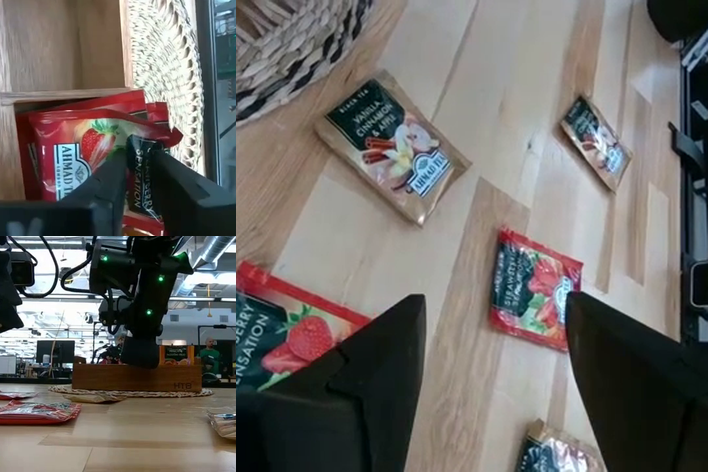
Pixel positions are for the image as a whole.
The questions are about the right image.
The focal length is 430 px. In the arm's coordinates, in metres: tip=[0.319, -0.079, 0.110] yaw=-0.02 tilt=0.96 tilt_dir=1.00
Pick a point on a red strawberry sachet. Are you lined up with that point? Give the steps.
Red strawberry sachet: at (263, 343)
Where the gripper would land if lowered vertically: (334, 364)
Offset right in the image ≈ -0.033 m
Offset up in the image ≈ 0.004 m
Image right, in the arm's axes = (cos(yaw), sin(yaw)) = (cos(-0.02), sin(-0.02)) = (1.000, -0.020)
Image up, in the arm's axes = (-sin(yaw), cos(yaw)) = (0.020, 1.000)
Move = offset right · image right + offset up · image up = -0.033 · (1.000, -0.020) + 0.004 · (0.020, 1.000) = (-0.033, 0.005) m
Goal = tip + move = (0.319, -0.079) + (-0.033, 0.005) = (0.286, -0.074) m
Distance to move = √((-0.033)² + 0.005²) = 0.033 m
Lined up (within 0.02 m)? 0.033 ≥ 0.02, so no
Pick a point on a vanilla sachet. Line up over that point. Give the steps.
Vanilla sachet: at (394, 145)
Where the gripper would land if lowered vertically: (334, 364)
Offset right in the image ≈ 0.013 m
Offset up in the image ≈ 0.116 m
Image right, in the arm's axes = (cos(yaw), sin(yaw)) = (cos(-0.02), sin(-0.02)) = (1.000, -0.020)
Image up, in the arm's axes = (-sin(yaw), cos(yaw)) = (0.020, 1.000)
Move = offset right · image right + offset up · image up = 0.013 · (1.000, -0.020) + 0.116 · (0.020, 1.000) = (0.015, 0.116) m
Goal = tip + move = (0.319, -0.079) + (0.015, 0.116) = (0.334, 0.037) m
Distance to move = √(0.015² + 0.116²) = 0.117 m
Already lined up (within 0.02 m)? 0.117 ≥ 0.02, so no
